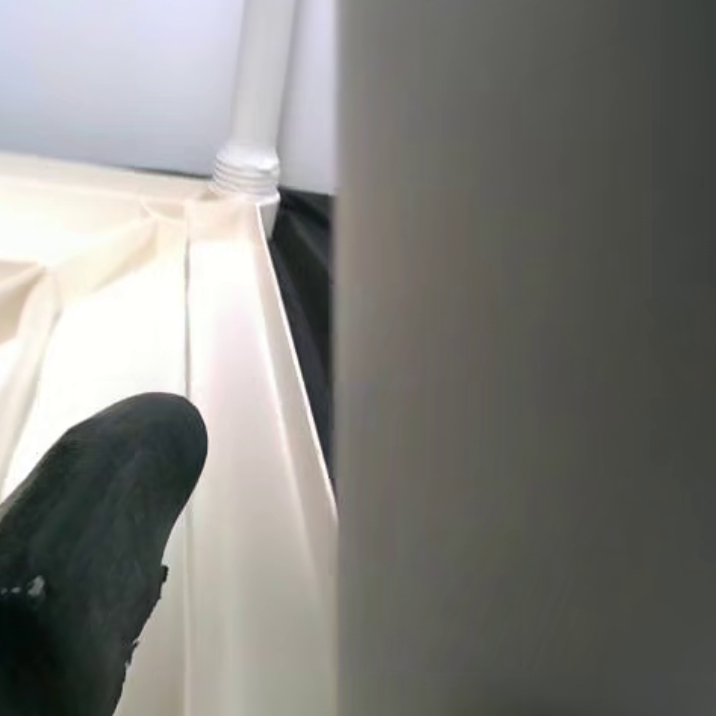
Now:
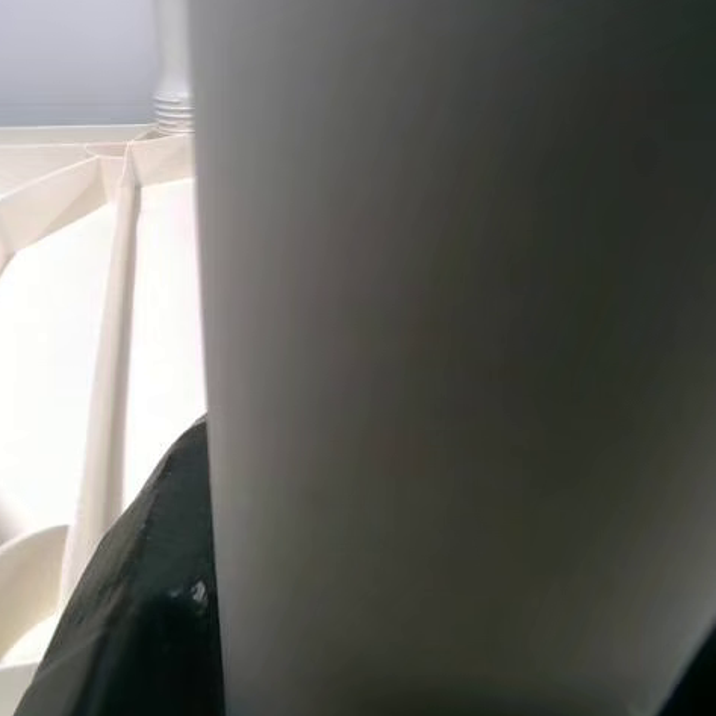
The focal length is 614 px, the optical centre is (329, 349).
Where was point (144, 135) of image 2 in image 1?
[201, 194]
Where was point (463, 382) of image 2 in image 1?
out of view
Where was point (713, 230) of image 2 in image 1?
out of view
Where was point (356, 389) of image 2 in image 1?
out of view
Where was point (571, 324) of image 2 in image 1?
out of view
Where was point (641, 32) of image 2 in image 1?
out of view
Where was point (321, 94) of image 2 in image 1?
out of view
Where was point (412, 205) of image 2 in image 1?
out of view
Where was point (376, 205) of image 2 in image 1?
out of view
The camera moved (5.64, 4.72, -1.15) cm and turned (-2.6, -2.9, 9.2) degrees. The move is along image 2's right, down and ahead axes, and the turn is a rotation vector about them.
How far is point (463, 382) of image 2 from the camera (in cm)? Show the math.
In image 1: out of view, so can't triangulate
Depth by eye ≈ 5.0 cm
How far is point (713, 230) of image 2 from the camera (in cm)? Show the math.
In image 1: out of view, so can't triangulate
Depth by eye ≈ 4.3 cm
